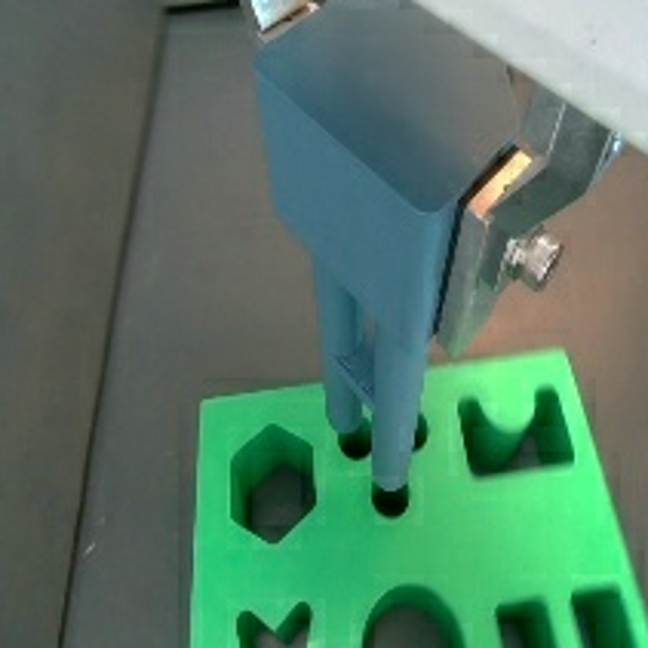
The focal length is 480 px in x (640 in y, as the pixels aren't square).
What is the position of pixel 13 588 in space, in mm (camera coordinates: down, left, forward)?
(116, 181, 283)

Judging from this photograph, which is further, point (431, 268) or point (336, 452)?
point (336, 452)

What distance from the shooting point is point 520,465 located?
0.314m

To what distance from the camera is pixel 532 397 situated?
0.285 meters

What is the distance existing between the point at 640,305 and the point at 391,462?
0.276 metres

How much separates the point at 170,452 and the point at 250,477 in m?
0.069

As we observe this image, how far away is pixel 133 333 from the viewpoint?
15.12 inches

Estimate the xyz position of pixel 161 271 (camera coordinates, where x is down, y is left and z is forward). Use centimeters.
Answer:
(-3.3, 13.6, 40.8)

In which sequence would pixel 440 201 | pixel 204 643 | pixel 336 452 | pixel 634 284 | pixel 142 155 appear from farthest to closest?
1. pixel 142 155
2. pixel 634 284
3. pixel 336 452
4. pixel 204 643
5. pixel 440 201

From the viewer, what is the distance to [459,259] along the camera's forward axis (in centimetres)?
12.3

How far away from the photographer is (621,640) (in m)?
0.238

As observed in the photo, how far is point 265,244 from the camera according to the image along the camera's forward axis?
0.413 m

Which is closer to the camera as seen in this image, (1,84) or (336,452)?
(336,452)

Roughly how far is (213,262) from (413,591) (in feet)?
0.832

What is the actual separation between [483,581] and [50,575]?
0.845 ft

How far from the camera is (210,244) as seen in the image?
0.417m

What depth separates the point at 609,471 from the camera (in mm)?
313

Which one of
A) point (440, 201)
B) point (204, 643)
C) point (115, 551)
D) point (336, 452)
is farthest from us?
point (115, 551)

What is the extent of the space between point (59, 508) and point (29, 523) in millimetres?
19

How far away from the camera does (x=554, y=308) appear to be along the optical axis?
36.7 cm

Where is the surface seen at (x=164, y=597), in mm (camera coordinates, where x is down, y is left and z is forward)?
(128, 100, 301)

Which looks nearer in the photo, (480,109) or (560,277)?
(480,109)

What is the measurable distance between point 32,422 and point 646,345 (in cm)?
43.5
